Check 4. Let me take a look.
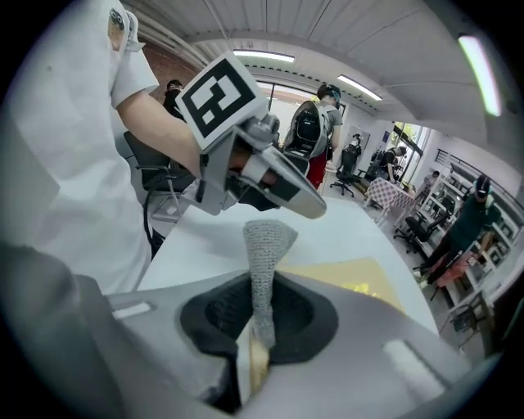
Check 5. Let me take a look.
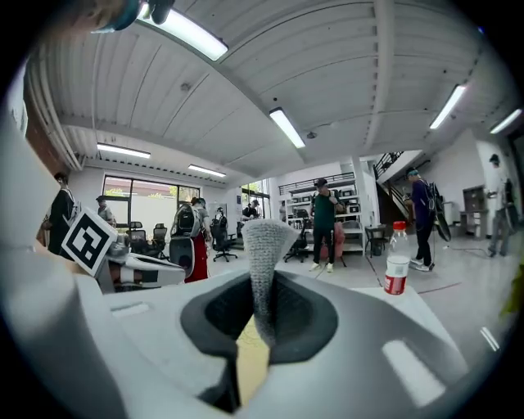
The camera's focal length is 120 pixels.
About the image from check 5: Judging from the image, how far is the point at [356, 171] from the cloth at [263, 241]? approx 397.0 centimetres
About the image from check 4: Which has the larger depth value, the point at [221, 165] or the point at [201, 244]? My answer is the point at [201, 244].
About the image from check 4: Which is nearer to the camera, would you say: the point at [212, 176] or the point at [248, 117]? The point at [248, 117], by the look of it.
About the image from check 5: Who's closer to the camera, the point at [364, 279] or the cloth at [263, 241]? Closer: the cloth at [263, 241]
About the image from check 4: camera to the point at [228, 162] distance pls It's about 9.9 centimetres away.
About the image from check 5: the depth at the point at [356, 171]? About 290.7 centimetres from the camera.
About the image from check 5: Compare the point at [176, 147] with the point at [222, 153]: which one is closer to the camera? Looks like the point at [176, 147].
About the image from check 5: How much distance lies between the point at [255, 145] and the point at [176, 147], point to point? About 177.8 centimetres apart.
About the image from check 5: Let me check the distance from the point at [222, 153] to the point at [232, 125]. About 104.5 centimetres.
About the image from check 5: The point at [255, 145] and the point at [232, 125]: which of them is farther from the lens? It's the point at [255, 145].
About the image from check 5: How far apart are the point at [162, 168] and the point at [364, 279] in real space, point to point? Roughly 572.0 centimetres in a straight line.
